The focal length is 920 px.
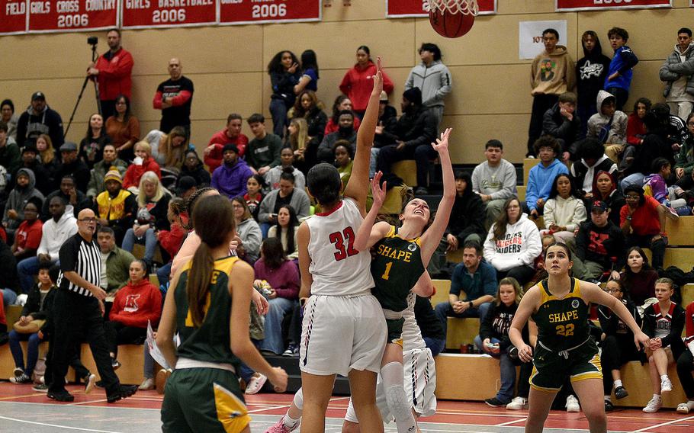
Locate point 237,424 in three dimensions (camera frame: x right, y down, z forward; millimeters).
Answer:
(-473, 901, 3959)

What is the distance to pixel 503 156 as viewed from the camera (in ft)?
51.4

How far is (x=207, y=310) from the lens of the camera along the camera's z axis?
397cm

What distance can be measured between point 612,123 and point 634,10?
7.86ft

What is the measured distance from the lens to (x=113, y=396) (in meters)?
9.80

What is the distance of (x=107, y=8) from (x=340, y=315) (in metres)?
13.8

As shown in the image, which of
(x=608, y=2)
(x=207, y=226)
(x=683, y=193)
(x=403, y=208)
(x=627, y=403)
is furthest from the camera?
(x=608, y=2)

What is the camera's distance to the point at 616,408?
389 inches

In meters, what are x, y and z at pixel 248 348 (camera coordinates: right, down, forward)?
(-0.42, 0.56, 3.91)

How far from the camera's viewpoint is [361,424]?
523cm

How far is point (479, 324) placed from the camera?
1087 centimetres

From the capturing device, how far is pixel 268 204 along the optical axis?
13.0m

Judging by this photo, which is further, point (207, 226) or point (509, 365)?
point (509, 365)

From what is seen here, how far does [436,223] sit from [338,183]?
0.77m

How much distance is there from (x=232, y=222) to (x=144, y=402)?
639 centimetres

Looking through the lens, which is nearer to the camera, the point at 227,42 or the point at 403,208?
the point at 403,208

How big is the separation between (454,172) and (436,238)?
30.0ft

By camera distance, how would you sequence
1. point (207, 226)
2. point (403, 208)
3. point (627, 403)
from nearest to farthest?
point (207, 226), point (403, 208), point (627, 403)

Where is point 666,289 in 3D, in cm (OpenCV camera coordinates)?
(340, 77, 973)

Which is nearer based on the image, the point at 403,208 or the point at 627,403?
the point at 403,208

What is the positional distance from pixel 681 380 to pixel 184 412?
23.0 feet

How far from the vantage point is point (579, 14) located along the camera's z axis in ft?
49.6

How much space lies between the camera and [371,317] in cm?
526
